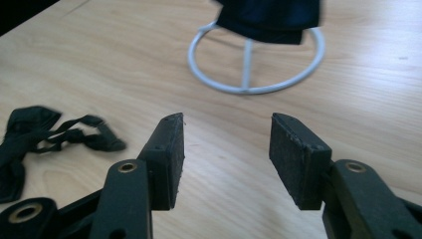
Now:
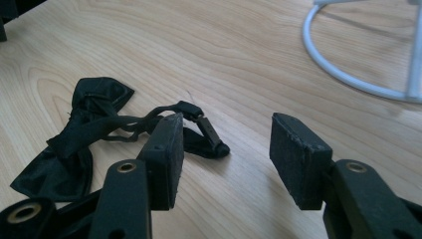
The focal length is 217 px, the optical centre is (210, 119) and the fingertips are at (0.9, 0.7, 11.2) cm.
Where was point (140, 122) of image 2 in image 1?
[62, 134]
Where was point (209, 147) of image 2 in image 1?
[106, 144]
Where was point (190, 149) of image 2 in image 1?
[97, 148]
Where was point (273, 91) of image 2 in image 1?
[163, 99]
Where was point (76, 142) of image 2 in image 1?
[6, 156]
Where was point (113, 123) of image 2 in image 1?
[37, 138]
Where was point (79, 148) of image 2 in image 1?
[10, 161]
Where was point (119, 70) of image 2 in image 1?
[50, 98]
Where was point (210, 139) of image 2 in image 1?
[107, 138]
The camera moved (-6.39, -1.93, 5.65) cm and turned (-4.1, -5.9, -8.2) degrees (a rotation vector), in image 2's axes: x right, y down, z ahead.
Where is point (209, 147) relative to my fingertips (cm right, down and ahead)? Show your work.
In image 1: (106, 144)
Lens distortion: small
Corrected for the turn = (106, 144) rotated by (4.1, 5.9, 8.2) degrees = (131, 115)
Shift in x = 131 - 209 = -78 px
Pixels from centre = 131 - 210 = -79 px
Depth = (focal length · move right - pixels from centre · move ahead) / shift = (217 · (-6.39) - (-79) · 5.65) / (-78) = (-1386.63 - (-446.35)) / (-78) = -940.28 / (-78) = 12.1 cm
Right of the camera = (x - centre x) · depth / focal length = (209 - 210) · 12.1 / 217 = -0.1 cm
Down from the camera = (y - centre y) · depth / focal length = (147 - 119) · 12.1 / 217 = 1.6 cm
From the fingertips = (right, down, depth) - fingertips = (-0.1, 1.6, 12.1) - (0.9, 0.7, 11.2) = (-1.0, 0.9, 0.9) cm
Would the fingertips close on that exact spot? maybe
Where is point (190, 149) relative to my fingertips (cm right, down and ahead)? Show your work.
In image 1: (97, 148)
Lens distortion: small
Corrected for the turn = (97, 148) rotated by (4.1, 5.9, 8.2) degrees = (123, 117)
Shift in x = 123 - 190 = -67 px
Pixels from centre = 123 - 210 = -87 px
Depth = (focal length · move right - pixels from centre · move ahead) / shift = (217 · (-6.39) - (-87) · 5.65) / (-67) = (-1386.63 - (-491.55)) / (-67) = -895.08 / (-67) = 13.4 cm
Right of the camera = (x - centre x) · depth / focal length = (190 - 210) · 13.4 / 217 = -1.2 cm
Down from the camera = (y - centre y) · depth / focal length = (149 - 119) · 13.4 / 217 = 1.9 cm
From the fingertips = (right, down, depth) - fingertips = (-1.2, 1.9, 13.4) - (0.9, 0.7, 11.2) = (-2.1, 1.2, 2.2) cm
Would the fingertips close on that exact spot? no
